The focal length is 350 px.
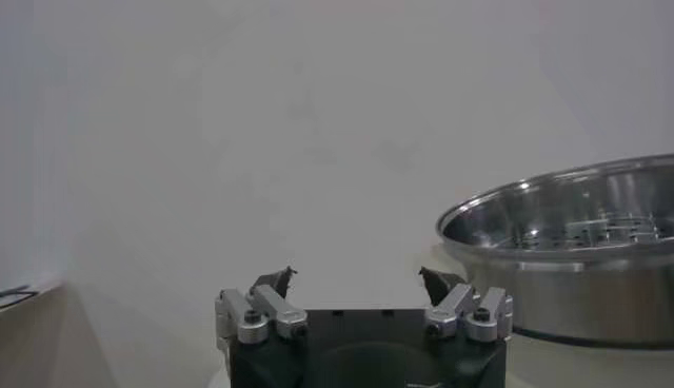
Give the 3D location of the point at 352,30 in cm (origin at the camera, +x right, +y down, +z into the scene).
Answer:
(2.4, -28.6, 59.8)

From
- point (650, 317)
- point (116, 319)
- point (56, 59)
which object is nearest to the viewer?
point (650, 317)

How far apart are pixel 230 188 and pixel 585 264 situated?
21.46 inches

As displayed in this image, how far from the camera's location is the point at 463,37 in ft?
1.974

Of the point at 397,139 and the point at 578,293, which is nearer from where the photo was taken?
the point at 578,293

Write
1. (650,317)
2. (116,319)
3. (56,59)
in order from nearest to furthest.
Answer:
(650,317)
(56,59)
(116,319)

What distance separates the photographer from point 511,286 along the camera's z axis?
0.899 feet

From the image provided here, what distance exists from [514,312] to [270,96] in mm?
502

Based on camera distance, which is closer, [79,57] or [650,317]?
[650,317]

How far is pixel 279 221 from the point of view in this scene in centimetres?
64.9

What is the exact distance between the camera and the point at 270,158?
62.9 centimetres

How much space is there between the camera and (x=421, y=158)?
2.113ft

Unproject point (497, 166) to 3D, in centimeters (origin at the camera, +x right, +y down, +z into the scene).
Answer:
(30.0, -5.5, 65.2)

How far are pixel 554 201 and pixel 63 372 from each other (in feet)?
3.009

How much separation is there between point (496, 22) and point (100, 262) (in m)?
0.832

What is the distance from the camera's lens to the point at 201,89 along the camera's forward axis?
60.3 centimetres

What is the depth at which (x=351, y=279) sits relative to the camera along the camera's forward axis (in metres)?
0.678

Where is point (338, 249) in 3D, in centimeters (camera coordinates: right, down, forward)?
(0.0, 10.3, 66.5)

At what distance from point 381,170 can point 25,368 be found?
0.787m

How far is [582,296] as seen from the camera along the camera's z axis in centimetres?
24.1

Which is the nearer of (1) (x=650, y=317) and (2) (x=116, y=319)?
(1) (x=650, y=317)

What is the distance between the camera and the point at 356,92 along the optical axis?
618 mm

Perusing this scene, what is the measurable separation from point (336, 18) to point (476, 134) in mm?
324
